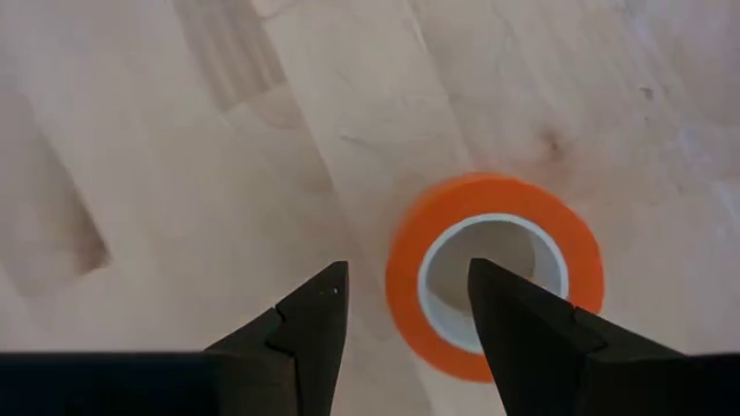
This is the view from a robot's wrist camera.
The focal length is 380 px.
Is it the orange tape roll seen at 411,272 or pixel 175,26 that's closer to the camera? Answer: orange tape roll seen at 411,272
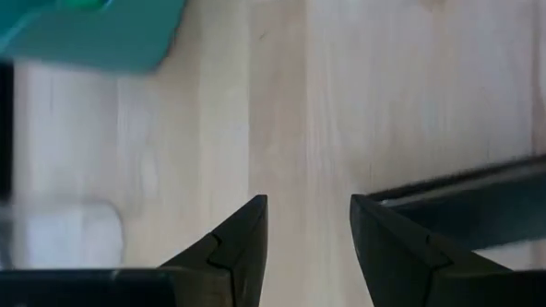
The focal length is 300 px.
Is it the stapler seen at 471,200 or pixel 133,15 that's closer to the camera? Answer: stapler seen at 471,200
